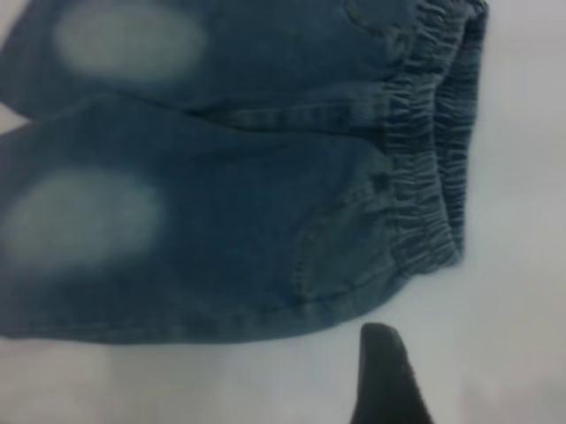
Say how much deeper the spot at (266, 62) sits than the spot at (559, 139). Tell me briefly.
By about 9.5 centimetres.
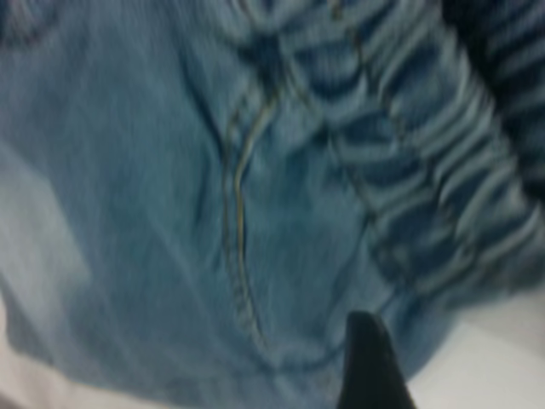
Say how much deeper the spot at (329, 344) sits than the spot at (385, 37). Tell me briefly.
By about 5.6 centimetres.
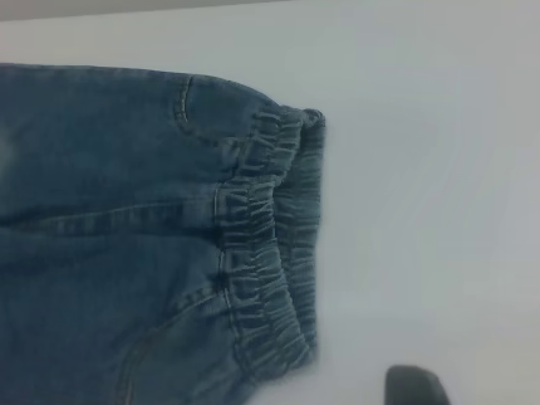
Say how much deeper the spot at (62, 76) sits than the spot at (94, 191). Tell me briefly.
By about 9.7 centimetres.
